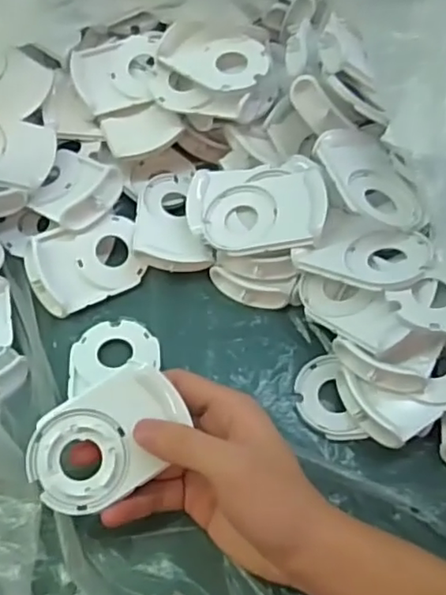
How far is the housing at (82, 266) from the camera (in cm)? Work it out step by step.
Opposite edges: (24, 260), (134, 224)
Actual size ≈ 8.1 cm
Size in pixels = √((134 − 24)² + (260 − 224)²) = 116 px
Focal length ≈ 610 px
Distance from the camera = focal length × actual size / size in pixels = 610 × 8.1 / 116 = 42.6 cm
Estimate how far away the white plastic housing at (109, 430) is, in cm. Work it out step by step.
Opposite edges: (31, 482), (179, 394)
Actual size ≈ 9.0 cm
Size in pixels = √((179 − 31)² + (482 − 394)²) = 172 px
Distance from the camera = focal length × actual size / size in pixels = 610 × 9.0 / 172 = 31.9 cm
